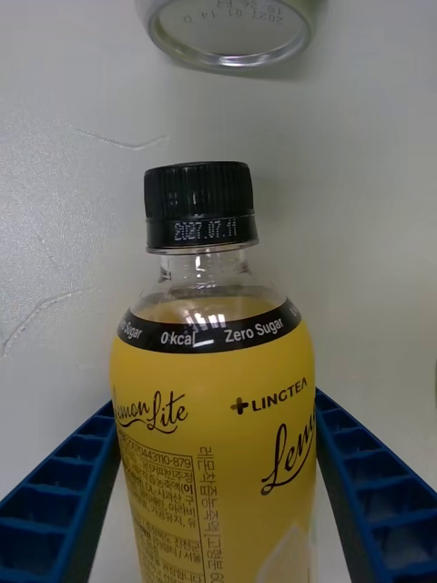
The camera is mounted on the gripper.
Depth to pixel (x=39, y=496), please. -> 9.0 cm.
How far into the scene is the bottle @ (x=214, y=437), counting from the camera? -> 8.4 cm.
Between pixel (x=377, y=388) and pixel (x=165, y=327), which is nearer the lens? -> Pixel (x=165, y=327).
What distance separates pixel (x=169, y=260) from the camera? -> 9.9 cm.
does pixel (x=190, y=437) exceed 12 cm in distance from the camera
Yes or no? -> No.
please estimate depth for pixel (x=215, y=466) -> 8.6 cm.
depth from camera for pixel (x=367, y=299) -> 16.2 cm.
